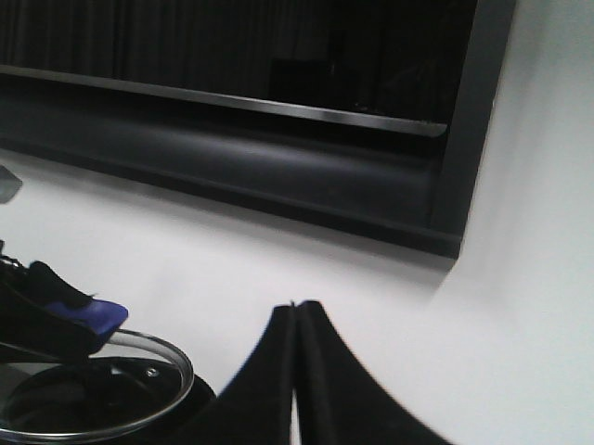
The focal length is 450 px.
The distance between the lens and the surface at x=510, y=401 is 50.5 cm.
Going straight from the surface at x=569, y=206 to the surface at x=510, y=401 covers 22.2 cm.
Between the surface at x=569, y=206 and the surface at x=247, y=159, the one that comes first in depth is the surface at x=569, y=206.
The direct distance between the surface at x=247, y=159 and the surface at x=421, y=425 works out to 55.3 cm.
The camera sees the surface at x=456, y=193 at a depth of 45.7 cm.
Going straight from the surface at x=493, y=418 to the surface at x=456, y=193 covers 26.2 cm.
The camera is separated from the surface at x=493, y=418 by 51.2 cm.
